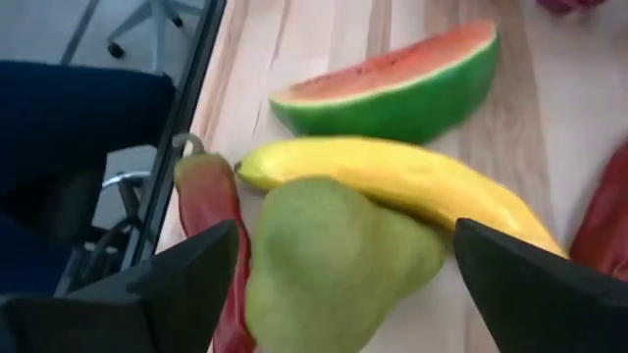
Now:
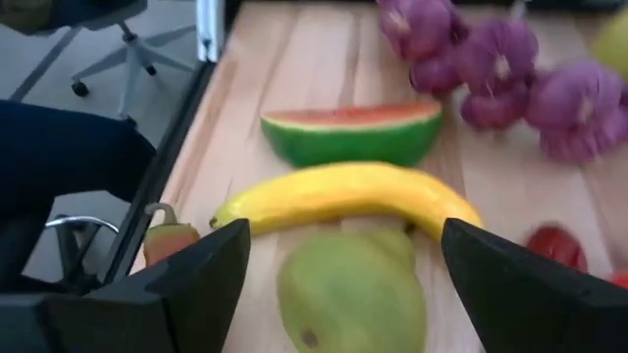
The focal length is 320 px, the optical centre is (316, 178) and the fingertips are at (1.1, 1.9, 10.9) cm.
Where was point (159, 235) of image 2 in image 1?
[190, 165]
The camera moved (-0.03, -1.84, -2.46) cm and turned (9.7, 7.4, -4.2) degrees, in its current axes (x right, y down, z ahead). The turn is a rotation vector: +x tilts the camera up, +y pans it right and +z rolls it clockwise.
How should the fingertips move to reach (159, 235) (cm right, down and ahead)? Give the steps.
Same point in image 1: (190, 165)
Lens distortion: small
Without the rotation = (190, 165) rotated by (-9.7, -7.4, 4.2) degrees = (138, 209)
Disparity in y = 209 - 235 = -26 px
Pixels from centre = 209 - 178 = 31 px
Depth = (focal length * move down - pixels from centre * move ahead) / disparity = (320 * (-1.84) - 31 * (-2.46)) / (-26) = (-588.8 - (-76.26)) / (-26) = -512.54 / (-26) = 19.7 cm
Right of the camera = (x - centre x) * depth / focal length = (159 - 316) * 19.7 / 320 = -9.7 cm
Down from the camera = (y - centre y) * depth / focal length = (235 - 178) * 19.7 / 320 = 3.5 cm
Offset = (right, down, depth) - fingertips = (-9.7, 3.5, 19.7) - (1.1, 1.9, 10.9) = (-10.8, 1.6, 8.8) cm
Would the fingertips close on that exact spot? no
